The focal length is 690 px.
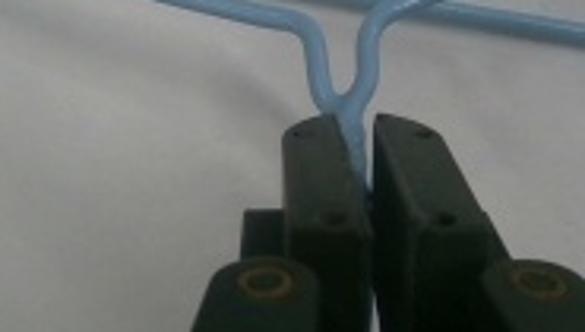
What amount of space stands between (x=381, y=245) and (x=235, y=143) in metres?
0.08

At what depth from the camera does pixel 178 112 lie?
0.17 meters

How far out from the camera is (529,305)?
0.07m

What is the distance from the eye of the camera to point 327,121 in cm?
11.2

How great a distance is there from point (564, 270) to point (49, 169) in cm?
13.0

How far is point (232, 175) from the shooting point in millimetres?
164

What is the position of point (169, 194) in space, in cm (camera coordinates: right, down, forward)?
(-2.9, 0.7, 16.5)

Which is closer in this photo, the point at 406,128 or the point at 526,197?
the point at 406,128

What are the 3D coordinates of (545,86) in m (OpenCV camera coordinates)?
(0.059, -0.019, 0.160)

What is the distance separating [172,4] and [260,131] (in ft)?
0.13

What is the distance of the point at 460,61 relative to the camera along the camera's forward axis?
0.16 m

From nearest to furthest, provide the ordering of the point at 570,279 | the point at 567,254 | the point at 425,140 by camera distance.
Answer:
the point at 570,279 → the point at 425,140 → the point at 567,254

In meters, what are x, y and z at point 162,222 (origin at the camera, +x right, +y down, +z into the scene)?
(-0.031, 0.013, 0.164)

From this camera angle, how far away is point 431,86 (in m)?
0.16

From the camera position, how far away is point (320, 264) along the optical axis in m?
0.08

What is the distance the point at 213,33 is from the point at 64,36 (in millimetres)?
38

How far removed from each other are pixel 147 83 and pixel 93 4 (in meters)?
0.03

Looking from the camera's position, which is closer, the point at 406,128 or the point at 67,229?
the point at 406,128

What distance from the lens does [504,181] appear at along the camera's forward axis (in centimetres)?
15.8

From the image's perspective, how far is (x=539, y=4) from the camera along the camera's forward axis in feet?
0.53

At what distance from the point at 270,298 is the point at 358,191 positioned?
0.89 inches

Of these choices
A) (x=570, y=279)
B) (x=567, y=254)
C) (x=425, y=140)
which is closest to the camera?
(x=570, y=279)

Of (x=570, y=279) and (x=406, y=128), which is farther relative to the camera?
(x=406, y=128)
